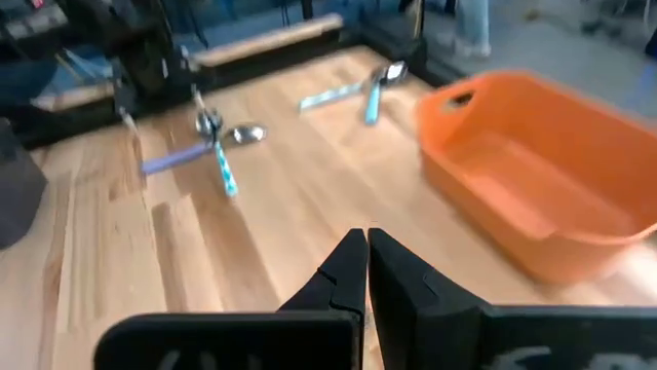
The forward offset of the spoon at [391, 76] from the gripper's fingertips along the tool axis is 0.441 m.
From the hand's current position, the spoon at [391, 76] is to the right.
